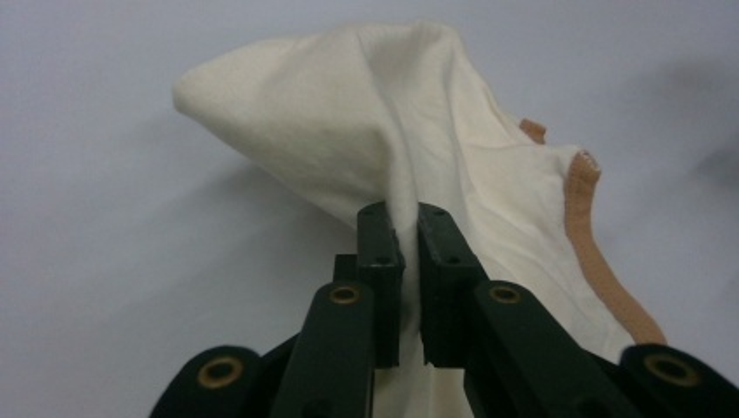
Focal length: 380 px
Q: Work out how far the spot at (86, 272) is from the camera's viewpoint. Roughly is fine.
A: 12 centimetres or so.
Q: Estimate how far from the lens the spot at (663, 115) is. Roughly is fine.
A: It's 22 centimetres away.
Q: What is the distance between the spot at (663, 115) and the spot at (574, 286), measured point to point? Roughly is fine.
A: About 15 centimetres.
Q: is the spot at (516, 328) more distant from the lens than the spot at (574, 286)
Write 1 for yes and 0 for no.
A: 0
